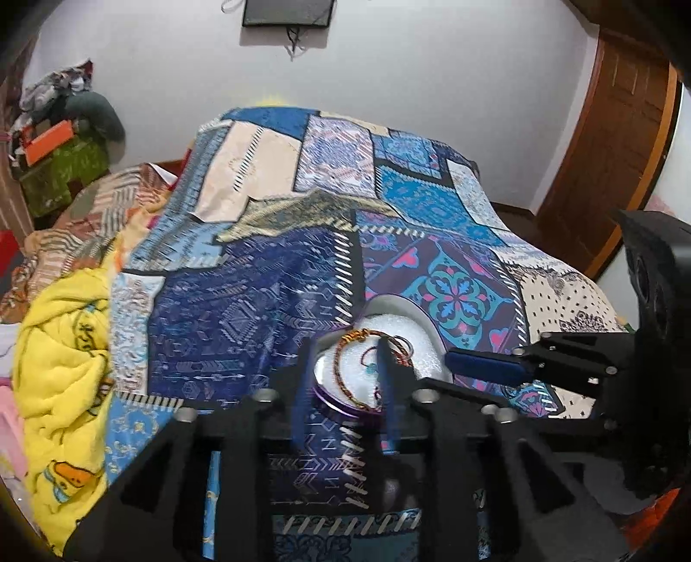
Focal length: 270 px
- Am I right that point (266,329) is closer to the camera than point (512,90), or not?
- yes
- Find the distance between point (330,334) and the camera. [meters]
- approximately 0.17 m
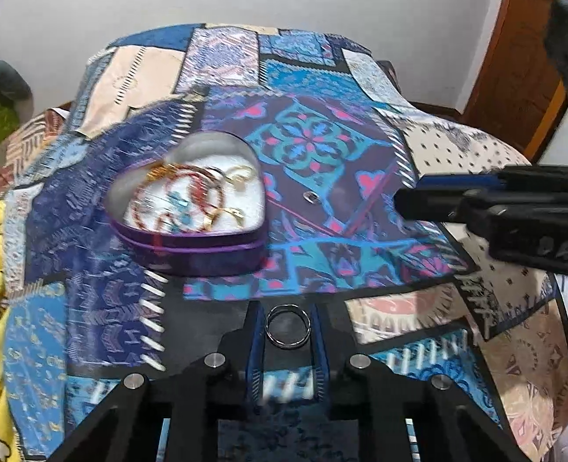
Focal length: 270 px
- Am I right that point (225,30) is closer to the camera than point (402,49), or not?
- yes
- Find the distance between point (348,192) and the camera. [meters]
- approximately 0.20 m
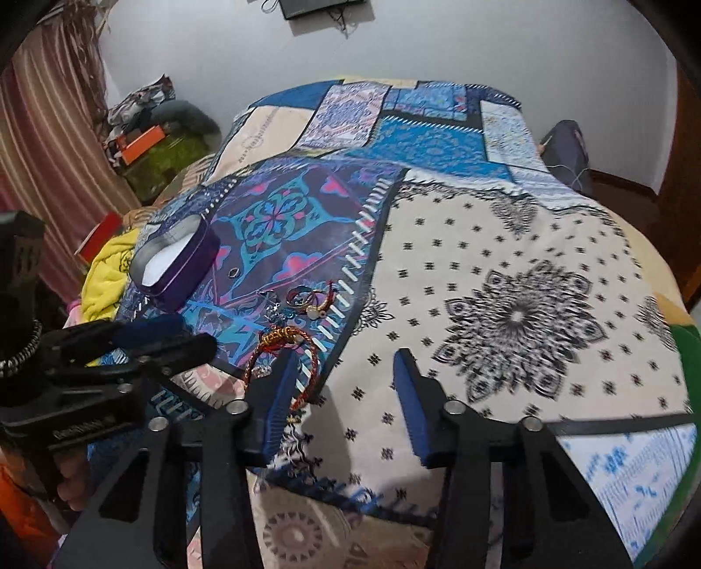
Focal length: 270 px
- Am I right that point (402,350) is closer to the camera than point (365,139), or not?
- yes
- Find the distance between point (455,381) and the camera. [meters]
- approximately 0.13 m
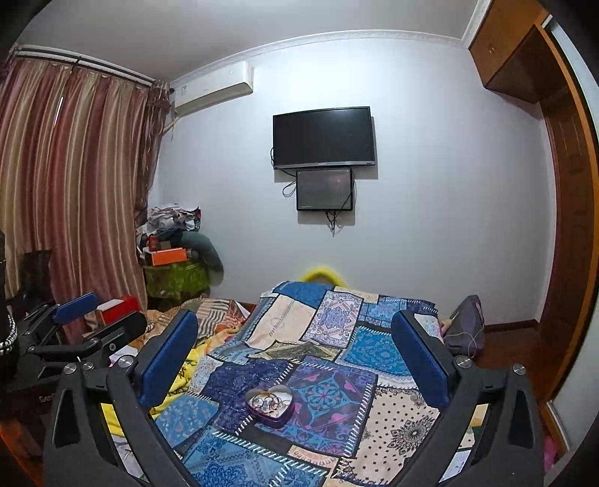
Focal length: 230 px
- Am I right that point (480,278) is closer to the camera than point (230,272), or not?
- yes
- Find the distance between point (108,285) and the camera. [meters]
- approximately 1.44 m
